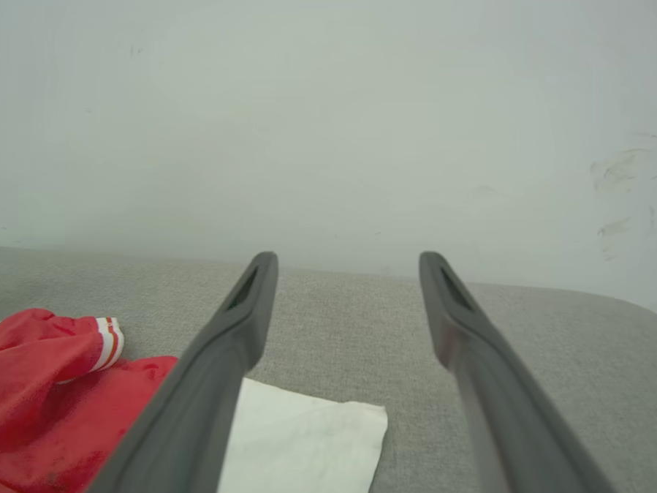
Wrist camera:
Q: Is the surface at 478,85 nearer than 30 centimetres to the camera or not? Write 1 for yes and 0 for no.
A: 0
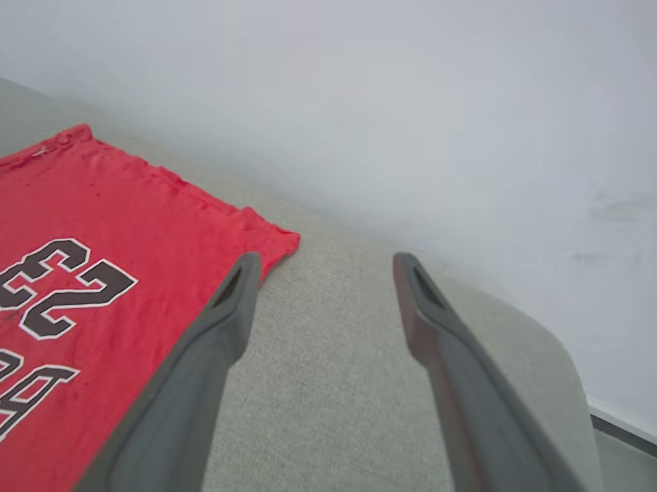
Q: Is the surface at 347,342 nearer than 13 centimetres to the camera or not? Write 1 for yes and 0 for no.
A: 0
